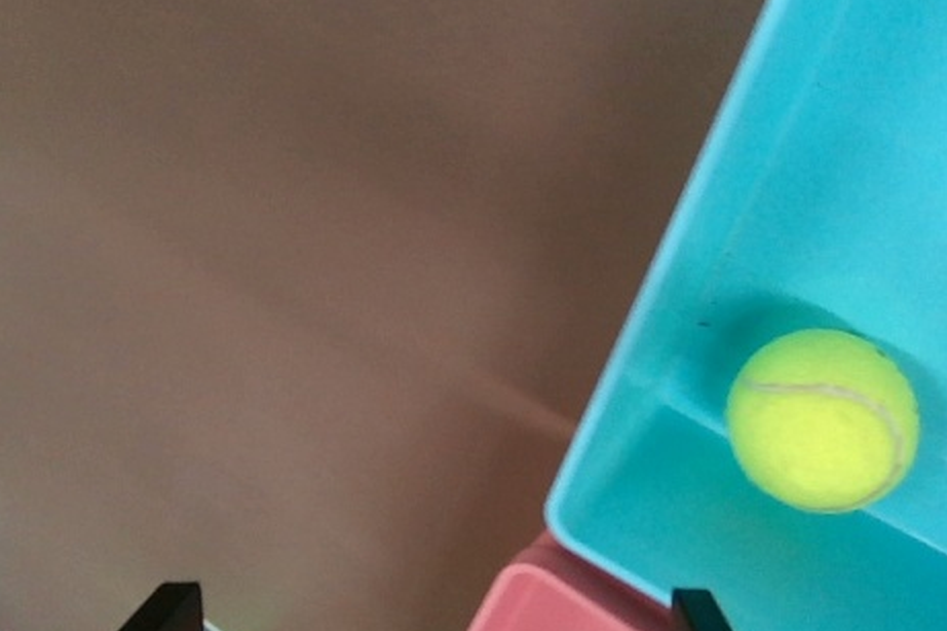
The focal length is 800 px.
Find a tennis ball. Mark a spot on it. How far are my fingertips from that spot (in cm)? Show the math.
Where the fingertips would meet: at (443, 605), depth ≈ 16.4 cm
Tennis ball: at (822, 405), depth ≈ 30.1 cm
Ahead = object depth - fingertip depth = 30.1 - 16.4 = 13.7 cm
Right of the fingertips ≈ 13.5 cm
Down from the fingertips ≈ -2.5 cm
Distance = sqrt(ahead^2 + right^2 + down^2) = sqrt(13.7^2 + 13.5^2 + (-2.5)^2) = 19.4 cm
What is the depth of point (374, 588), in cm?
50.8
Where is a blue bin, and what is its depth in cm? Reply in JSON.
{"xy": [923, 173], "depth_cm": 29.5}
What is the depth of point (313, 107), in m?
0.39
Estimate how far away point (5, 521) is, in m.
0.66
